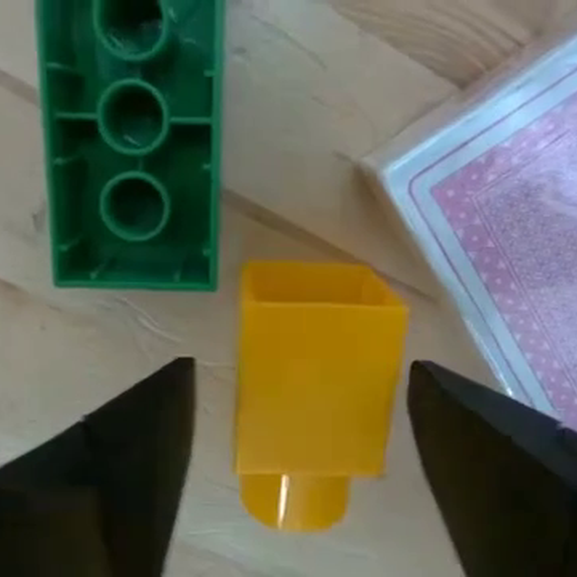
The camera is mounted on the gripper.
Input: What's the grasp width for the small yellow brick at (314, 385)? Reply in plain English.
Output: The span of the small yellow brick at (314, 385) from edge to edge is 0.030 meters.
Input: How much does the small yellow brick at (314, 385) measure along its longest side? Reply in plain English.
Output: The actual length of the small yellow brick at (314, 385) is close to 0.059 meters.
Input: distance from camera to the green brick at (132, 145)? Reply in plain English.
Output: The estimated depth of the green brick at (132, 145) from the camera is 0.095 meters.
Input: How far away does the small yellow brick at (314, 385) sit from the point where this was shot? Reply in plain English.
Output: The small yellow brick at (314, 385) lies at roughly 0.098 meters from the camera.
